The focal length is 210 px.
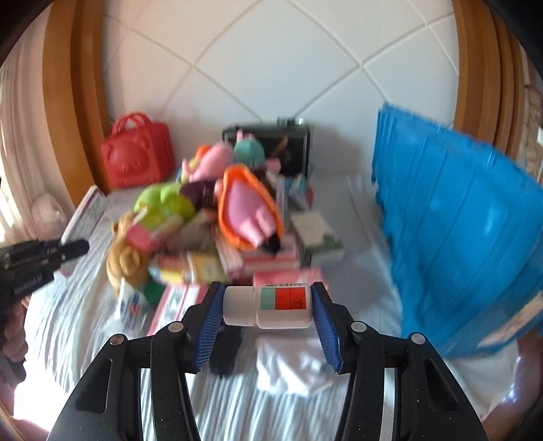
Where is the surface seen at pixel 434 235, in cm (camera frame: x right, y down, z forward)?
(17.8, 0.4, 17.2)

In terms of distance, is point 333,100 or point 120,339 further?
point 333,100

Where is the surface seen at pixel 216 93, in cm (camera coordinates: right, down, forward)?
(-18.4, -49.6, 61.7)

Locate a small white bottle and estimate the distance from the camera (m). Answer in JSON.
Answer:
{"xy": [272, 307], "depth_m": 0.105}

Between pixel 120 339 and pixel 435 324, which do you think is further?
pixel 435 324

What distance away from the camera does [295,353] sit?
9.90 inches

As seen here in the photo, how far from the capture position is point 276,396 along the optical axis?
21.8 centimetres

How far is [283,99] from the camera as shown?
624mm

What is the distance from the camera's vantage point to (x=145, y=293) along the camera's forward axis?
1.009 feet

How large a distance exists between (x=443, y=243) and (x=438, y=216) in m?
0.031

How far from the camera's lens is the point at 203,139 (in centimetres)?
73.2

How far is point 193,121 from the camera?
2.249 feet

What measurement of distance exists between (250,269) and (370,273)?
0.237 m

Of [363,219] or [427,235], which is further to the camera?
[363,219]

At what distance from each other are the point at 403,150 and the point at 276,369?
1.274 feet

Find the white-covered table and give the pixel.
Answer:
[102, 339]

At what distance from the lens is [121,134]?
0.578 m

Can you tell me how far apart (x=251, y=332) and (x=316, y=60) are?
2.587 feet

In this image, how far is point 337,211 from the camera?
545 millimetres
